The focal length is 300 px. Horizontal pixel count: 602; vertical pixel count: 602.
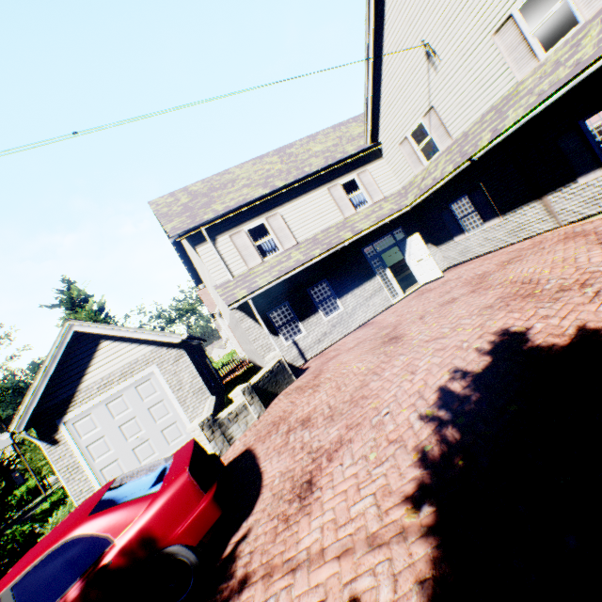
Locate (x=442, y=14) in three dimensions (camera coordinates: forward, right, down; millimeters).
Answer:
(9641, 4534, -9174)

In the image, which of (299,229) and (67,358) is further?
(299,229)

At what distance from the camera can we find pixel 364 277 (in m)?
13.7

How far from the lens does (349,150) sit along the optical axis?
14.8 metres

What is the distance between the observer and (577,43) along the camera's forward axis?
721 centimetres

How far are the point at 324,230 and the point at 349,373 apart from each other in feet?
26.4

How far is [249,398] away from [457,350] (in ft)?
16.6

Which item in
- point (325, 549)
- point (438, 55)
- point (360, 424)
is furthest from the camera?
point (438, 55)

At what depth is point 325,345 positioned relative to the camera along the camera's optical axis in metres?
12.8

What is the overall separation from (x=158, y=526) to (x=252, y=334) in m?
8.65

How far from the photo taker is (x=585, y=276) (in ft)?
16.0

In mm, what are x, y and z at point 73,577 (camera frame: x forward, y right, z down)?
(3332, -2515, 3056)

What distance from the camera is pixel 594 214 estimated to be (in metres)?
9.08

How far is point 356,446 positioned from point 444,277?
11384 millimetres

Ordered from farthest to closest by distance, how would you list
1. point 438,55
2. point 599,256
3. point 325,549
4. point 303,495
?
point 438,55 > point 599,256 > point 303,495 > point 325,549

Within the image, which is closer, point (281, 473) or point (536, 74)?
point (281, 473)

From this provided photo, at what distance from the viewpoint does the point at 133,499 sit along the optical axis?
3.73 m

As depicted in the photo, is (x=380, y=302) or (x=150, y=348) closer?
(x=150, y=348)

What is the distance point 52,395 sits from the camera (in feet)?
33.5

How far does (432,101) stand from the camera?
1134cm

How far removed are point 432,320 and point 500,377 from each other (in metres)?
3.91

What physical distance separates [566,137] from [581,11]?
2.79 meters

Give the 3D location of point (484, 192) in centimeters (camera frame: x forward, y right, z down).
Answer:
(1137, 694, -410)
